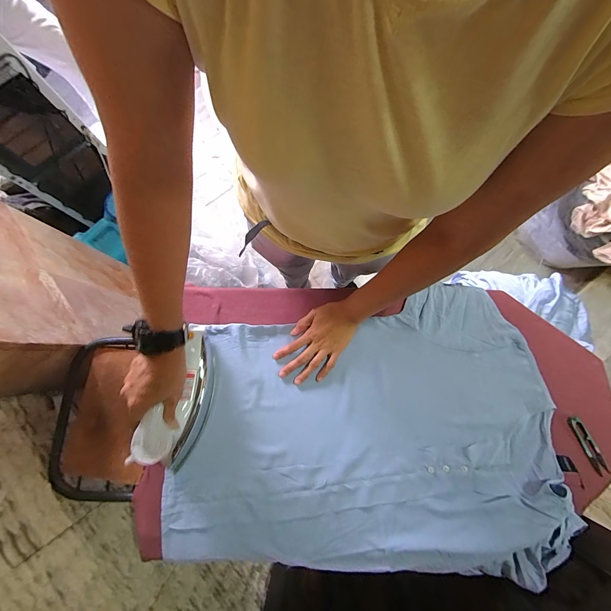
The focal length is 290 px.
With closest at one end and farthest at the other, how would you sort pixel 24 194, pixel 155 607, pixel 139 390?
pixel 139 390
pixel 155 607
pixel 24 194

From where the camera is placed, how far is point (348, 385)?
538mm

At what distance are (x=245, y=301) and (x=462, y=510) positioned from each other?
0.530m

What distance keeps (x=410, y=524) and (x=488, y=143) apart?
551 millimetres

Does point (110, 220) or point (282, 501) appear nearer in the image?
point (282, 501)

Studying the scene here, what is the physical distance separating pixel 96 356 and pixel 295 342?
399 mm

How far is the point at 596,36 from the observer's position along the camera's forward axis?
0.517 ft

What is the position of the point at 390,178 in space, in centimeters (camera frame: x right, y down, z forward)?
(7.2, -10.7, 24.3)

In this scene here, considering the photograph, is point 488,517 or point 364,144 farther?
point 488,517

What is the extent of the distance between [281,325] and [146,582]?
542mm

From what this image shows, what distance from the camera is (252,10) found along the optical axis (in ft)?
0.526

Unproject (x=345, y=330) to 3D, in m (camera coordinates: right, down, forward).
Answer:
(0.074, 0.047, 0.542)

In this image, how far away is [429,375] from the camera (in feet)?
1.800

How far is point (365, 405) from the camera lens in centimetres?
53.2

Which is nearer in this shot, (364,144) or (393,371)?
(364,144)

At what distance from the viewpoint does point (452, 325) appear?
22.46 inches

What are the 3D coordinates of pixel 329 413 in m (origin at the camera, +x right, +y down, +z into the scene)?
(0.045, 0.198, 0.527)

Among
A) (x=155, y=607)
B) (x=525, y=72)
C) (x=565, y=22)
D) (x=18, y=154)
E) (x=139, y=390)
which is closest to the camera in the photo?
(x=565, y=22)

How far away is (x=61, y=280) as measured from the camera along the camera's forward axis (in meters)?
0.648

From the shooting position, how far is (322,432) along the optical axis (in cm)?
51.8

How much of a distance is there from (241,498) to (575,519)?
533 mm

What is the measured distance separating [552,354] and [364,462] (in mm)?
422

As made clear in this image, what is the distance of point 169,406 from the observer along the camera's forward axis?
1.405 feet
